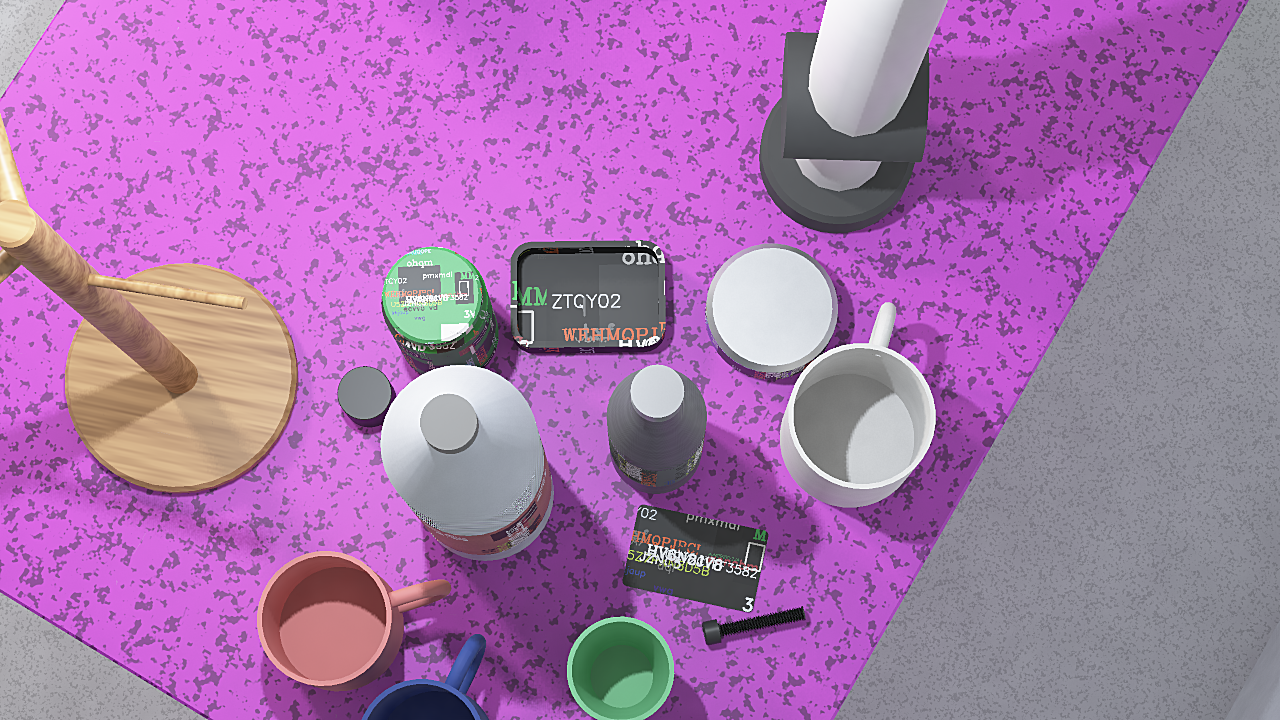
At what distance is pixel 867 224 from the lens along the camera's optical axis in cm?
163.5

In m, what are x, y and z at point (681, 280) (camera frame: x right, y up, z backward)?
(0.027, 0.052, -1.641)

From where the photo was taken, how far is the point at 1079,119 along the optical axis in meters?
1.659

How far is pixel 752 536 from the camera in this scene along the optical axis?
5.286ft

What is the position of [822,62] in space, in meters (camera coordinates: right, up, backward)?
(0.101, 0.165, -1.384)

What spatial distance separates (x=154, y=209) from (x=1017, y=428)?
95.7 cm

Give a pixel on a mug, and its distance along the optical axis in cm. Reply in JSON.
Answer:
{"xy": [336, 619], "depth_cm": 159.9}

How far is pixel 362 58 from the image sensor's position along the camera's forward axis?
166.8cm

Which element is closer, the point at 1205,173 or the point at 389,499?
the point at 389,499

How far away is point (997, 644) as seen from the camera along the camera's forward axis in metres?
2.278

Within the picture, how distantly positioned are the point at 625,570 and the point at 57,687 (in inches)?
33.93

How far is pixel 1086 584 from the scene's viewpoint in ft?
7.505

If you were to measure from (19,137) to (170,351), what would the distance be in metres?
0.233

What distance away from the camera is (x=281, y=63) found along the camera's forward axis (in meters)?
1.668

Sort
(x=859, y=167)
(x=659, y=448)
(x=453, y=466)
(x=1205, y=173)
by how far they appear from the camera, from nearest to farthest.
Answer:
(x=453, y=466) < (x=659, y=448) < (x=859, y=167) < (x=1205, y=173)

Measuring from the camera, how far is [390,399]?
62.77 inches

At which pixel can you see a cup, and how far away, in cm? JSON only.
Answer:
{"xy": [620, 669], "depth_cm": 159.3}

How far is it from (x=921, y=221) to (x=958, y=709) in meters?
0.751

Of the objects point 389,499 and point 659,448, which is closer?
point 659,448
